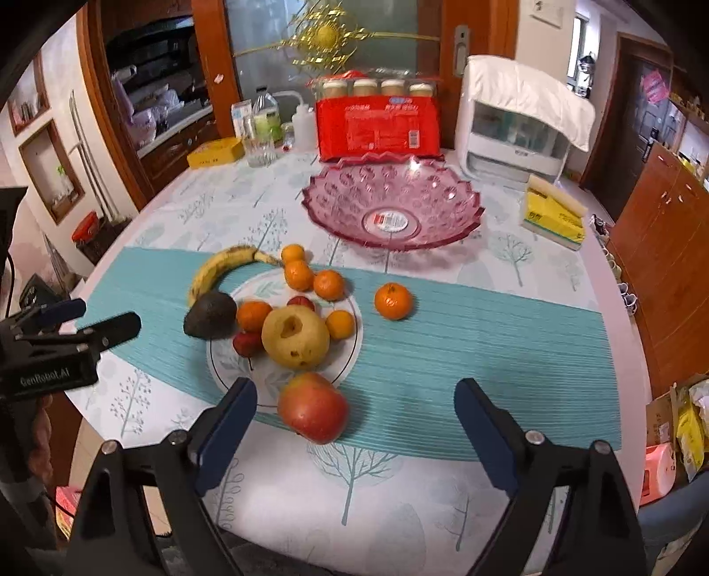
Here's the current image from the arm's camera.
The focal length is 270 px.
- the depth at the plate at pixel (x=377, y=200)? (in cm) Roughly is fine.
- 47 centimeters
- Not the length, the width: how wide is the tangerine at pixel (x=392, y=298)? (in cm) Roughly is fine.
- 4 centimeters
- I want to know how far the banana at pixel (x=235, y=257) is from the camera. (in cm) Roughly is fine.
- 37 centimeters
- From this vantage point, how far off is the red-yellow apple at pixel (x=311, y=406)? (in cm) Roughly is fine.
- 21 centimeters
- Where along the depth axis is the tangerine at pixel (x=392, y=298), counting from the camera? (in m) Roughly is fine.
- 0.31 meters
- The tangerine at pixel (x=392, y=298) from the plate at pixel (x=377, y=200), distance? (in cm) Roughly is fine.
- 24 centimeters
